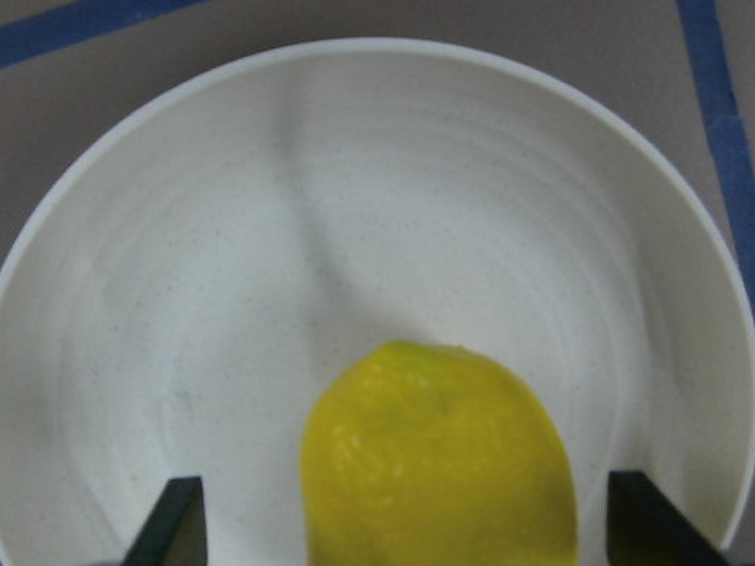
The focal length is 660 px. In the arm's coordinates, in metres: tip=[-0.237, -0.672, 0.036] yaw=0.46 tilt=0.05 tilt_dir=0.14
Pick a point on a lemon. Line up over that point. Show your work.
Lemon: at (440, 491)
Going straight down, the gripper lands at: (401, 490)
Error right in the image ≈ 0.005 m
Error up in the image ≈ 0.012 m
Image right, in the arm's axes = (cos(yaw), sin(yaw)) = (cos(0.46), sin(0.46)) = (0.896, 0.444)
Image up, in the arm's axes = (-sin(yaw), cos(yaw)) = (-0.444, 0.896)
Move = error right * image right + error up * image up = 0.005 * (0.896, 0.444) + 0.012 * (-0.444, 0.896) = (-0.001, 0.013) m
New position = tip + move = (-0.237, -0.672) + (-0.001, 0.013) = (-0.238, -0.659) m
Length of the move = sqrt((-0.001)^2 + 0.013^2) = 0.013 m
Lined up to begin with (within 0.02 m)? 0.013 < 0.02, so yes
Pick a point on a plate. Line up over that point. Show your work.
Plate: at (323, 201)
Going straight down, the gripper lands at: (401, 490)
Error right in the image ≈ -0.018 m
Error up in the image ≈ 0.069 m
Image right, in the arm's axes = (cos(yaw), sin(yaw)) = (cos(0.46), sin(0.46)) = (0.896, 0.444)
Image up, in the arm's axes = (-sin(yaw), cos(yaw)) = (-0.444, 0.896)
Move = error right * image right + error up * image up = -0.018 * (0.896, 0.444) + 0.069 * (-0.444, 0.896) = (-0.047, 0.054) m
New position = tip + move = (-0.237, -0.672) + (-0.047, 0.054) = (-0.284, -0.618) m
Length of the move = sqrt((-0.047)^2 + 0.054^2) = 0.072 m
Lined up to begin with (within 0.02 m)? 0.072 >= 0.02, so no
